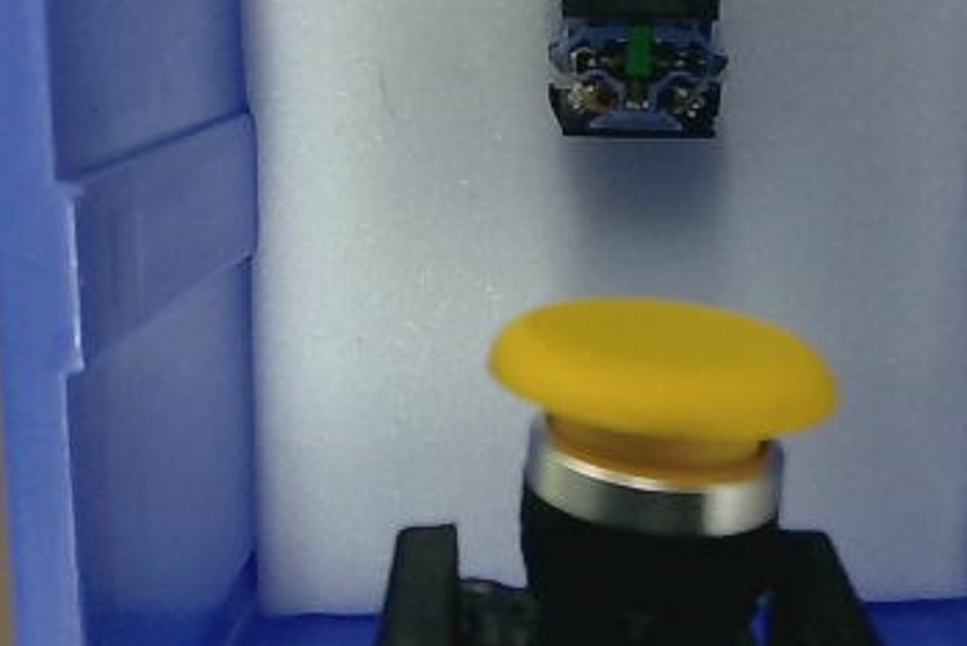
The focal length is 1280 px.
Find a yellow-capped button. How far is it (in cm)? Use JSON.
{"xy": [649, 383], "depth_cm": 14.0}
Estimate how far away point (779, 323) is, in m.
0.30
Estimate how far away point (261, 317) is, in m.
0.30
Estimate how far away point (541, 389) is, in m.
0.14
